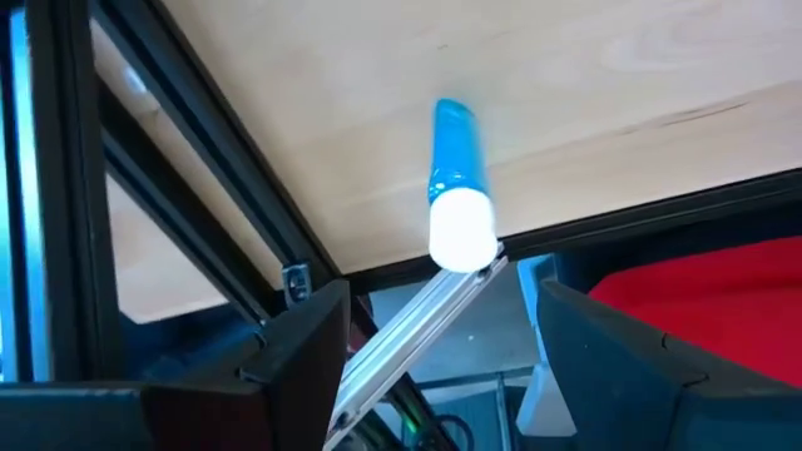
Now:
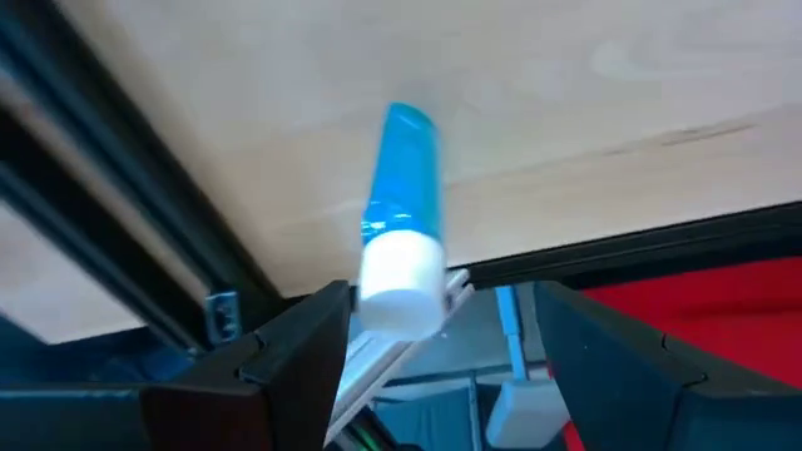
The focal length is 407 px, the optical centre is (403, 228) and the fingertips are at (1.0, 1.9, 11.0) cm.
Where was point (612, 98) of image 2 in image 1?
[621, 85]
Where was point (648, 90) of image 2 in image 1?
[653, 77]
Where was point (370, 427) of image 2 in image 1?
[414, 397]
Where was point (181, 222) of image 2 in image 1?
[266, 205]
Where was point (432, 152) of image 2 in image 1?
[475, 136]
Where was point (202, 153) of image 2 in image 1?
[282, 146]
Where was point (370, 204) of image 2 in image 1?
[433, 172]
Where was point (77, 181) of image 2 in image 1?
[185, 176]
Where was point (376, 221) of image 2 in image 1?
[438, 182]
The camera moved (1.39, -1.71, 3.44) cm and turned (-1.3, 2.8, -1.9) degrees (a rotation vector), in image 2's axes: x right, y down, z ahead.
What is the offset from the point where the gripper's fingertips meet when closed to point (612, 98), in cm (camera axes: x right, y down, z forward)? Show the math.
In image 1: (621, 85)
Lens distortion: small
With the camera's turn undone = (621, 85) rotated by (1.3, -2.8, 1.9) degrees = (602, 85)
Shift in y = 85 - 98 = -13 px
Pixels from centre = 85 - 228 = -143 px
Depth = (focal length * move down - pixels from centre * move ahead) / shift = (407 * (-1.71) - (-143) * 3.44) / (-13) = (-695.97 - (-491.92)) / (-13) = -204.05 / (-13) = 15.7 cm
Right of the camera = (x - centre x) * depth / focal length = (612 - 403) * 15.7 / 407 = 8.1 cm
Down from the camera = (y - centre y) * depth / focal length = (98 - 228) * 15.7 / 407 = -5.0 cm
From the fingertips = (right, down, depth) - fingertips = (8.1, -5.0, 15.7) - (1.0, 1.9, 11.0) = (7.1, -6.9, 4.7) cm
Between the fingers? no
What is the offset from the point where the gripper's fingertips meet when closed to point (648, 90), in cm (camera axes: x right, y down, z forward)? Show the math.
In image 1: (653, 77)
Lens distortion: small
With the camera's turn undone = (653, 77) rotated by (1.3, -2.8, 1.9) degrees = (633, 79)
Shift in x = 633 - 648 = -15 px
Pixels from centre = 633 - 403 = 230 px
Depth = (focal length * move right - pixels from centre * move ahead) / shift = (407 * 1.39 - 230 * 3.44) / (-15) = (565.73 - 791.2) / (-15) = -225.47 / (-15) = 15.0 cm
Right of the camera = (x - centre x) * depth / focal length = (648 - 403) * 15.0 / 407 = 9.0 cm
Down from the camera = (y - centre y) * depth / focal length = (90 - 228) * 15.0 / 407 = -5.1 cm
From the fingertips = (right, down, depth) - fingertips = (9.0, -5.1, 15.0) - (1.0, 1.9, 11.0) = (8.0, -7.0, 4.0) cm
Between the fingers? no
